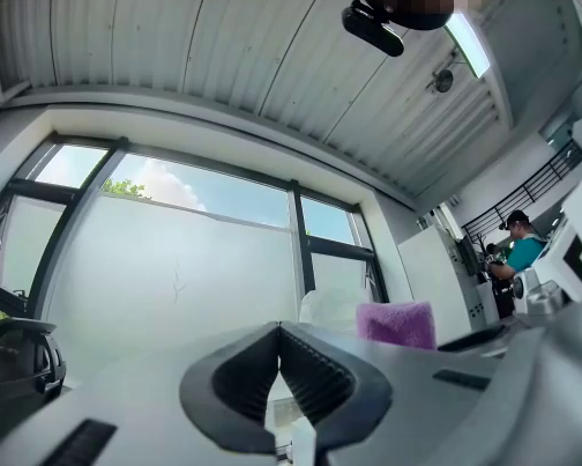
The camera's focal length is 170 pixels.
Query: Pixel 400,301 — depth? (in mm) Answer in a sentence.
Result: Measured from the camera, pixel 400,301 is 1371mm away.
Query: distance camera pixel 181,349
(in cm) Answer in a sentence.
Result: The camera is separated from pixel 181,349 by 70.0cm.
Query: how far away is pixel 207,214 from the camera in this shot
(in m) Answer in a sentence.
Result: In camera coordinates, pixel 207,214 has a depth of 1.155m.
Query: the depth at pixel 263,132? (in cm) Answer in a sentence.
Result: Relative to the camera, pixel 263,132 sits at a depth of 133.3cm.
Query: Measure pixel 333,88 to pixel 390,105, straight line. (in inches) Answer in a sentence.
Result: The segment joining pixel 333,88 and pixel 390,105 has a length of 23.8in.
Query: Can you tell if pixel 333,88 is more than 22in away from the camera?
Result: Yes.
